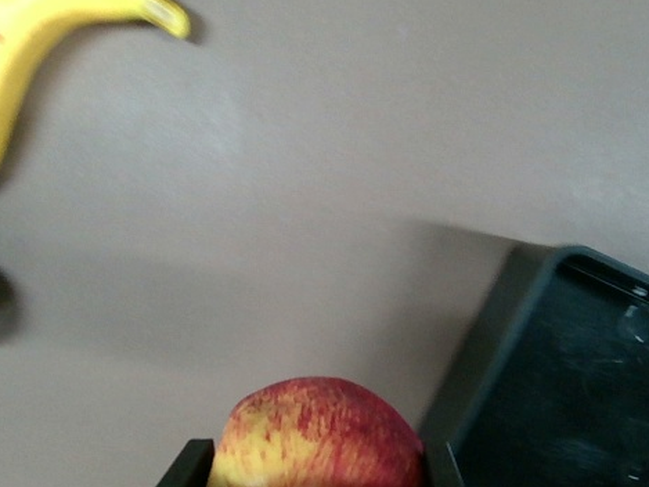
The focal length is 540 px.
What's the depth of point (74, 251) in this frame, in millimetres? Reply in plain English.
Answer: Point (74, 251) lies at roughly 379 millimetres from the camera.
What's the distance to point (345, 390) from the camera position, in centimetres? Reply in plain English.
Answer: Point (345, 390) appears at a camera distance of 14.2 centimetres.
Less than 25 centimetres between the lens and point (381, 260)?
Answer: No
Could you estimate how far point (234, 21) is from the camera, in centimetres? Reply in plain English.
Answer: Point (234, 21) sits 34.7 centimetres from the camera.
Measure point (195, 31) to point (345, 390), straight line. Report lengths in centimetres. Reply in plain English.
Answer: Going straight from point (195, 31) to point (345, 390) covers 28.5 centimetres.
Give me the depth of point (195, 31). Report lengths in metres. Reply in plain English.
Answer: The range from the camera to point (195, 31) is 0.351 metres.
